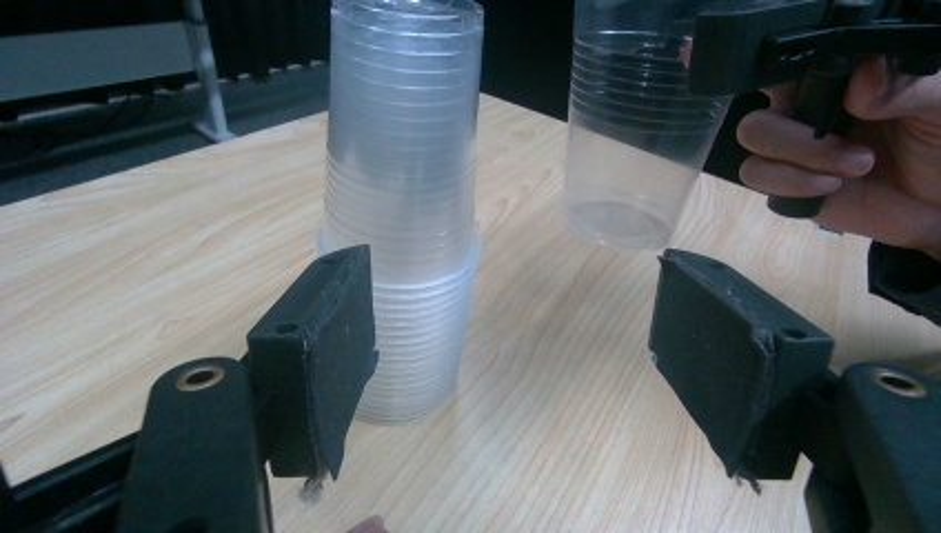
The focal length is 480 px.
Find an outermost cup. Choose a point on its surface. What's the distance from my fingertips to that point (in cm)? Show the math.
Where the fingertips would meet: pixel (511, 299), depth ≈ 11.4 cm
Outermost cup: pixel (642, 127), depth ≈ 17.1 cm
Forward = object depth − fingertip depth = 17.1 − 11.4 = 5.7 cm
Right of the fingertips ≈ 5.1 cm
Down from the fingertips ≈ -5.7 cm
Straight-line distance = √(forward² + right² + down²) = √(5.7² + 5.1² + (-5.7)²) = 9.5 cm
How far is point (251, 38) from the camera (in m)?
2.119
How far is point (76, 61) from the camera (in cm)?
132.0
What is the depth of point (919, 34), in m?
0.139
